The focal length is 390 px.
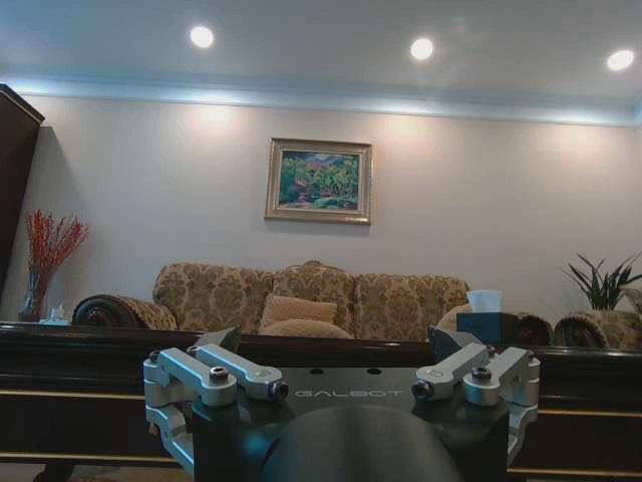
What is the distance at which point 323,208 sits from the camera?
114.45 inches

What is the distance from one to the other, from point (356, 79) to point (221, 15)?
1100 millimetres

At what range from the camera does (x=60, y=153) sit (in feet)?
9.67

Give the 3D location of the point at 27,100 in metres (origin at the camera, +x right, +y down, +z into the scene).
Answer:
(-2.268, -1.111, 3.051)

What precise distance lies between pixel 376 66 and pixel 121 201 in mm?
2140

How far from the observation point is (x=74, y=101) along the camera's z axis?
305.9 cm

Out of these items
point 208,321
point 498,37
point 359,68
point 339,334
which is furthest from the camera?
point 359,68

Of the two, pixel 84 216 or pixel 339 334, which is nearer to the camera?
pixel 339 334

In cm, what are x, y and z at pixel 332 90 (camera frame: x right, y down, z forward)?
(12.8, -121.5, 313.7)

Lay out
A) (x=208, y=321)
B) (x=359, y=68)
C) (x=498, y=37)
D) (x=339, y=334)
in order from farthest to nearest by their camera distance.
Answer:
(x=359, y=68) → (x=498, y=37) → (x=208, y=321) → (x=339, y=334)

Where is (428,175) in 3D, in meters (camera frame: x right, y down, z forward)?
(0.860, -0.516, 3.004)

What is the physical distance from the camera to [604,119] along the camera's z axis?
10.378 ft

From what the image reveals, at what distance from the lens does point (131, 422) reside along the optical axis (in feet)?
2.00

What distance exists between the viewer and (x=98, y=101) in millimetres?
3066

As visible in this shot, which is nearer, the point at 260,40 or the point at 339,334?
the point at 339,334

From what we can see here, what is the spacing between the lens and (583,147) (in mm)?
3116

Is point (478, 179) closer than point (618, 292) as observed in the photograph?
No

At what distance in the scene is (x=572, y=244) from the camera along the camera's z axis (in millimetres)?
2893

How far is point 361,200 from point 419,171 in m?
0.52

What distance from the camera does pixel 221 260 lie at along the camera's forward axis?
109.34 inches

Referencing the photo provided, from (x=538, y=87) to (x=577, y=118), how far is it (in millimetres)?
430

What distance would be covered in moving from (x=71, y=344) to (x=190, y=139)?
2655 millimetres

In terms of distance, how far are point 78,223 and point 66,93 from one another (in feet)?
3.67
